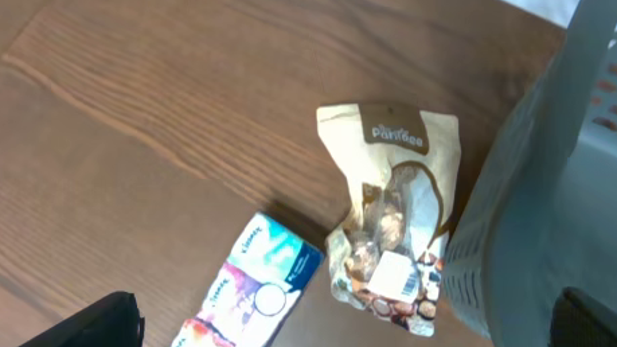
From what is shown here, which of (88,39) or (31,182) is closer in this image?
(31,182)

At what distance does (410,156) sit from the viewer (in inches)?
16.53

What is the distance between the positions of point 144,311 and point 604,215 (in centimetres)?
45.6

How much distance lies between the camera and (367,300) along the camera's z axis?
40.6cm

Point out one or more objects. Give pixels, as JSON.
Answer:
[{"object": "basket", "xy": [539, 176]}]

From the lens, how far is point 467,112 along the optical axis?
18.84 inches

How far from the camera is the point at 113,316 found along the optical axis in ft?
0.268

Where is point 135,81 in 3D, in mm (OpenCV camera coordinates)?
(-197, -105, 494)

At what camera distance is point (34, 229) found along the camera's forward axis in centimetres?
45.4

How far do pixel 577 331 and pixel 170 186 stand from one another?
0.432m

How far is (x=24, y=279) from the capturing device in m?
0.442

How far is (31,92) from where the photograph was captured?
49.3 centimetres

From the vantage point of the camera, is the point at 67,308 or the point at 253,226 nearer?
the point at 253,226

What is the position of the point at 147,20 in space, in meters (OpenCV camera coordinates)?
(-0.192, -0.181, 0.514)

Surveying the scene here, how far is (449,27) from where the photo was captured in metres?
0.505

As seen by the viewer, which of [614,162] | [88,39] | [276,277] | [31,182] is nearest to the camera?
[276,277]

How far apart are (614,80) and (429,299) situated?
255 mm

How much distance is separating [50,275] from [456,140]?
441 millimetres
